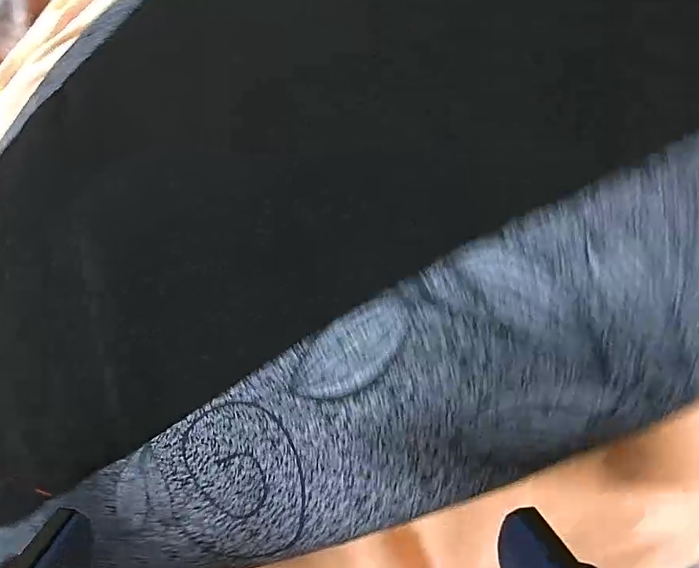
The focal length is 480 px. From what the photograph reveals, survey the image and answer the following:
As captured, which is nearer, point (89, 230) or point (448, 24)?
point (448, 24)

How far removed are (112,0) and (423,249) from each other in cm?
29.1

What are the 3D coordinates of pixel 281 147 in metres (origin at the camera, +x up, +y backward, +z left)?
(0.059, -0.200, 0.027)

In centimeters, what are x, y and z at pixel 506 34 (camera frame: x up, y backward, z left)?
(9.7, -16.0, -6.1)

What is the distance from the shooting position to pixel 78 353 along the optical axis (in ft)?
0.786

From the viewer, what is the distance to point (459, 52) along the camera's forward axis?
0.552ft

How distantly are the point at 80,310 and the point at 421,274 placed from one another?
0.627ft

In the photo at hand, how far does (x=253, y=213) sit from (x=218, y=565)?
6.50 inches

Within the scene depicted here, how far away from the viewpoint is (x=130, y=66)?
259 millimetres

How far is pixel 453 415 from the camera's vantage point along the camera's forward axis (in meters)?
0.162

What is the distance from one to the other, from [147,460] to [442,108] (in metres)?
0.206

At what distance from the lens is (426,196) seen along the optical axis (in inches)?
6.71

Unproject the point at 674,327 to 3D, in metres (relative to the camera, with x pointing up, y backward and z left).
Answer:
(-0.008, -0.131, -0.107)

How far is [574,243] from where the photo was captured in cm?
14.6

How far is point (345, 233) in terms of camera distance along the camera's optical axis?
183 millimetres

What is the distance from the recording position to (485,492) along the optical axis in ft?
0.525

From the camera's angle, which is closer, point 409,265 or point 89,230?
point 409,265

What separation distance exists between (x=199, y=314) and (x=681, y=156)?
20.2 cm

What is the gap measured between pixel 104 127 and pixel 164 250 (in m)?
0.110

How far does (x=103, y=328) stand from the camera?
233 mm

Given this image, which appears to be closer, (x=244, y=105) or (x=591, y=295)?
(x=591, y=295)
